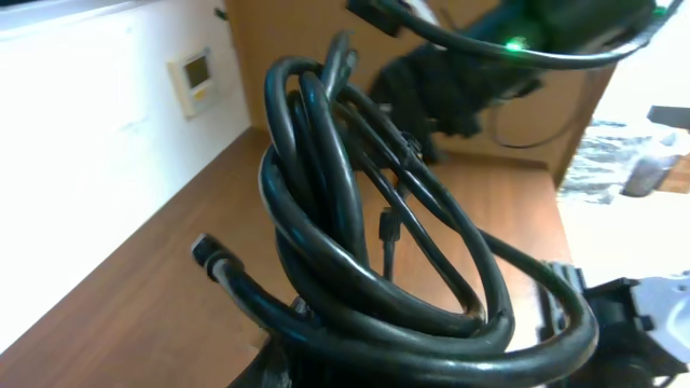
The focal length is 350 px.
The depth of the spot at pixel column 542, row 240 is 63.6 centimetres.
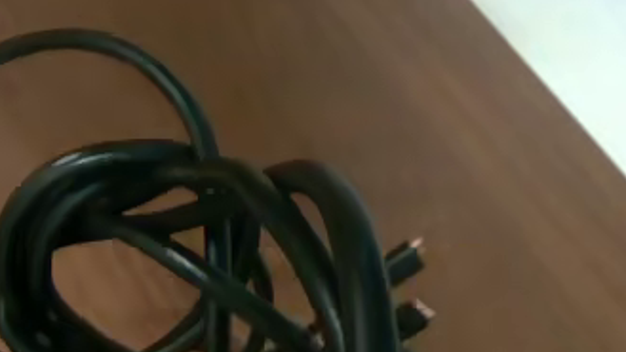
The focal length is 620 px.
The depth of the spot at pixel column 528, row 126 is 56.1 centimetres.
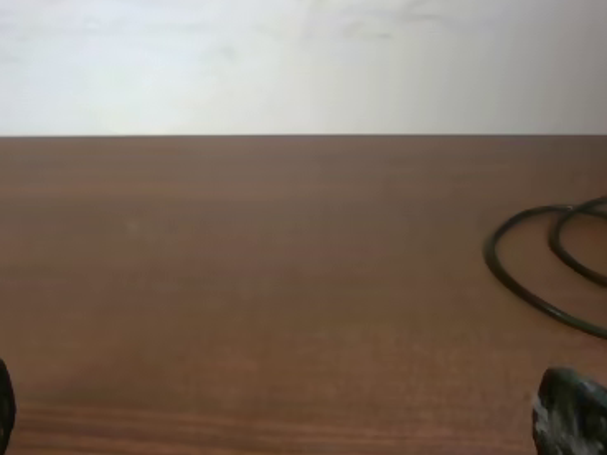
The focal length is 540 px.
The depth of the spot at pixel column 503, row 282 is 39.0 centimetres.
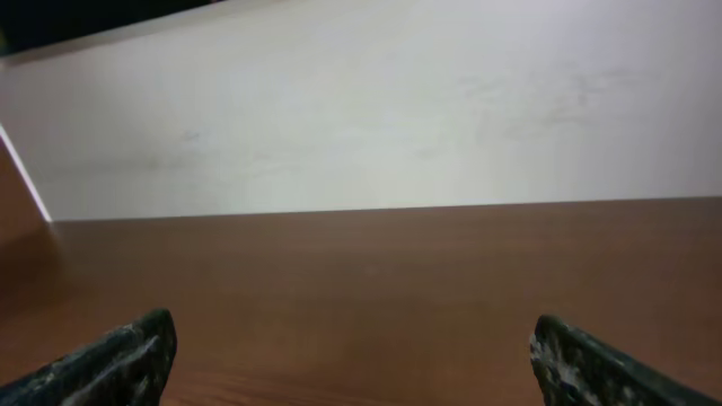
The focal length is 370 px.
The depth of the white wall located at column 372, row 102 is 59.8 centimetres.
